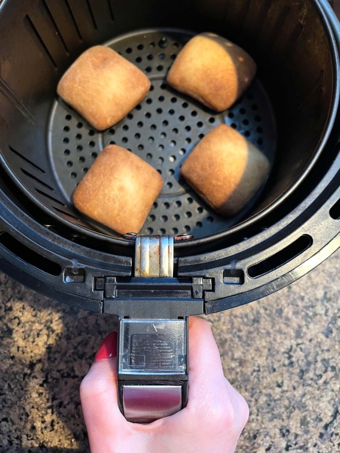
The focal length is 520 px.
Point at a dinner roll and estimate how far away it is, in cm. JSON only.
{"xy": [103, 86], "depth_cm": 40.4}
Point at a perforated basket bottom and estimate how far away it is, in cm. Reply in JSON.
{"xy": [161, 134], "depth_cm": 42.6}
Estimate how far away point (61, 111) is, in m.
0.425
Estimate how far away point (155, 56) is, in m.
0.434
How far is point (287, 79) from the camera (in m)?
0.391
